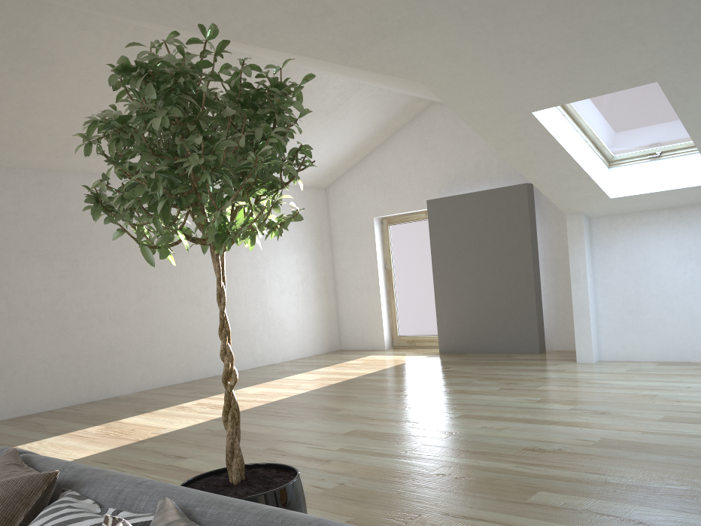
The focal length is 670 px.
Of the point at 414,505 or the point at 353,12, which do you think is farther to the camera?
the point at 353,12

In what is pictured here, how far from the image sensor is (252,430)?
562 centimetres

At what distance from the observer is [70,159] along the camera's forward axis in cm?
802

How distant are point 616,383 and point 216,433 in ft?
12.1

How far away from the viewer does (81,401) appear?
806cm

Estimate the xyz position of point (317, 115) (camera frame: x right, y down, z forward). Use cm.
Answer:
(-43, -196, 913)

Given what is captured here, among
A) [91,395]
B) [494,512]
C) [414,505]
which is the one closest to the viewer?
[494,512]

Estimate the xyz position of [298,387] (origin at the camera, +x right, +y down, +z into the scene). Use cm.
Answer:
(-59, 144, 768)

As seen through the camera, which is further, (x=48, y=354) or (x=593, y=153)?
(x=48, y=354)

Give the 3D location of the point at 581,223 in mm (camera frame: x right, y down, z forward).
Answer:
(2612, -452, 7486)

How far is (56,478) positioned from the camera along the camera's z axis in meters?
1.95

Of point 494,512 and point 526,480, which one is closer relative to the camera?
point 494,512

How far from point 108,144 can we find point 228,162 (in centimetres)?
39

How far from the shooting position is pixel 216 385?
335 inches

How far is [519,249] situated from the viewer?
8779mm

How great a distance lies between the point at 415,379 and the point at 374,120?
415cm

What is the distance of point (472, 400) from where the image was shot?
5.95 metres

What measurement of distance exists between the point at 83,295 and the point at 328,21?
191 inches

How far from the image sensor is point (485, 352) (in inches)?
361

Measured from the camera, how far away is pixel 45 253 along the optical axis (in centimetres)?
794

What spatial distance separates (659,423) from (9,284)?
6.75m

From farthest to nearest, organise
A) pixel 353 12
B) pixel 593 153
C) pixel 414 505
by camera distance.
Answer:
pixel 593 153 > pixel 353 12 > pixel 414 505

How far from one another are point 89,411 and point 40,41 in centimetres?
380
